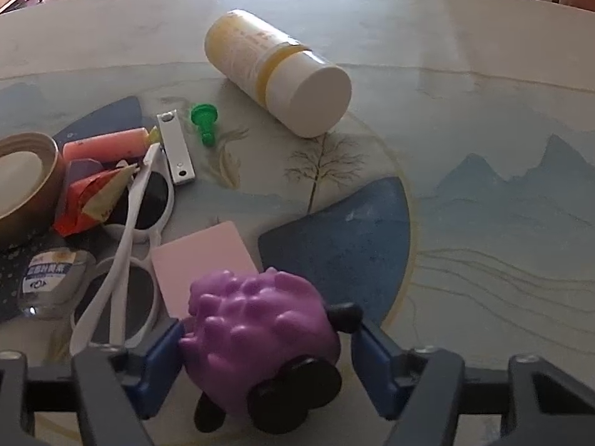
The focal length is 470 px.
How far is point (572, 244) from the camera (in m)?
0.203
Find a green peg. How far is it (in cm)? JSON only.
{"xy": [202, 116], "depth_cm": 27.5}
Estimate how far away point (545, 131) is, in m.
0.261
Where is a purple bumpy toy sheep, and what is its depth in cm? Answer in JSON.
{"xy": [261, 341], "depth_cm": 12.2}
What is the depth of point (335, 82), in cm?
24.8
